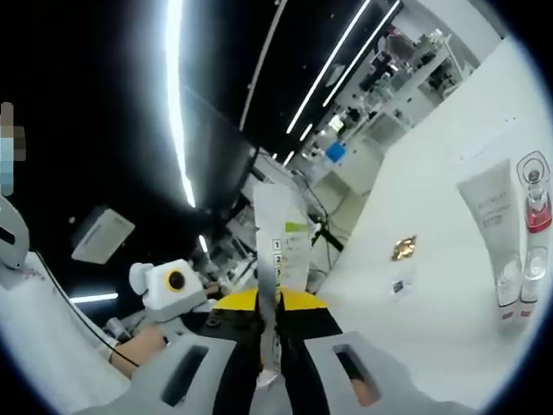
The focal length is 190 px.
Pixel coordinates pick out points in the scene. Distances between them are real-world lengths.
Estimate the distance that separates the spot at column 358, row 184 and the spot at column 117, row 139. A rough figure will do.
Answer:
I'd say 3356 mm.
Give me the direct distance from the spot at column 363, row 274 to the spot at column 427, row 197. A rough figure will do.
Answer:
About 274 mm apart.
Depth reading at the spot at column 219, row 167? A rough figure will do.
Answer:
Depth: 707 mm.
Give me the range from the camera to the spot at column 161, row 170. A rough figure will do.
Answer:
Somewhere near 2327 mm.
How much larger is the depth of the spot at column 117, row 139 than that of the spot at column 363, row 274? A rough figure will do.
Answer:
Looks like 998 mm.
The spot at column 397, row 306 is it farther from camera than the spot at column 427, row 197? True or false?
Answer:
False
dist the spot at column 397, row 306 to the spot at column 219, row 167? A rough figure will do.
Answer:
Close to 715 mm.
